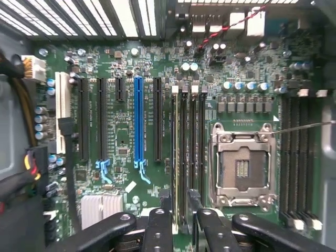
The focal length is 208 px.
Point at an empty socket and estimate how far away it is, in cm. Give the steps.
Position in the image: (242, 168)
Opposite edges: (241, 206), (242, 132)
Size in pixels = √((242 - 241)² + (206 - 132)²) = 74 px
Real size ≈ 8.3 cm
Distance = focal length × real size / size in pixels = 208 × 8.3 / 74 = 23.3 cm
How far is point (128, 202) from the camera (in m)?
0.234
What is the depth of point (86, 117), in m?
0.225
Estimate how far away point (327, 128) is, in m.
0.232
